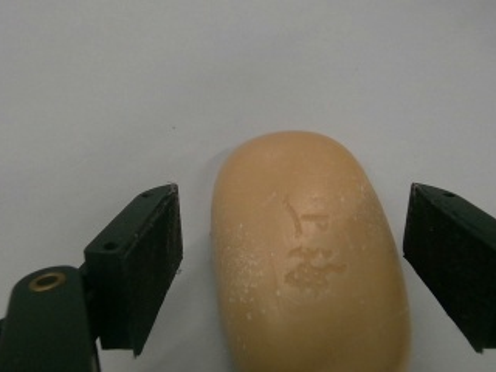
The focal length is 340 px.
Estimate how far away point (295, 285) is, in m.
0.09
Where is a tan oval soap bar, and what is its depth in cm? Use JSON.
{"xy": [312, 298], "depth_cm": 9.2}
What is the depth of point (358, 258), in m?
0.10
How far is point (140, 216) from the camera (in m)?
0.08
